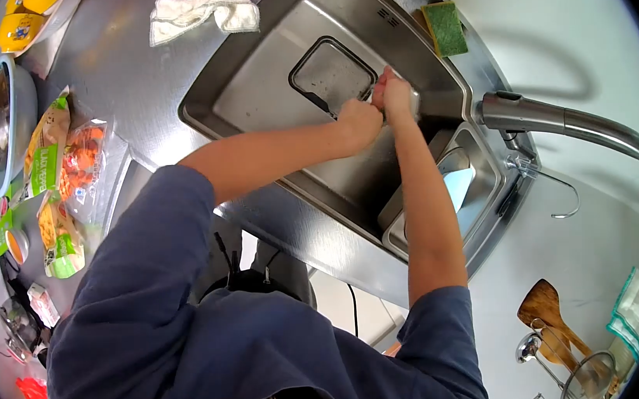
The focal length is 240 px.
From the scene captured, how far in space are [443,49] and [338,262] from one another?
480 mm

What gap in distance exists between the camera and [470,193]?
0.604 m

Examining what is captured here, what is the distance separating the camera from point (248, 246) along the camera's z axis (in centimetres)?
70.9

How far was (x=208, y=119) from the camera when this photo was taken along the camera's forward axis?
474 mm

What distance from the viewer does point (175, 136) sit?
1.080 feet

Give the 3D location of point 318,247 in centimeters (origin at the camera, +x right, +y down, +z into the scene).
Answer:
(-0.1, 9.4, 46.5)

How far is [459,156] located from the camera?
505 mm

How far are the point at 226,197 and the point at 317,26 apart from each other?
1.655 feet

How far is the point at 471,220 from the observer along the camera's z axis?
554 mm

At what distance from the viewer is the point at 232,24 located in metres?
0.283

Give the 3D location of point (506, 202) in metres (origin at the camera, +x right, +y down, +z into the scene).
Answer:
(0.552, 0.011, 0.545)

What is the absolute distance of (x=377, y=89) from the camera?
1.325 ft

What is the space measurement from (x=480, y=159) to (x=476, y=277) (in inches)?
13.31

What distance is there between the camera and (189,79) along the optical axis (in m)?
0.307

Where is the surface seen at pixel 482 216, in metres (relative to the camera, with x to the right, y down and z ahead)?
(0.453, 0.048, 0.552)
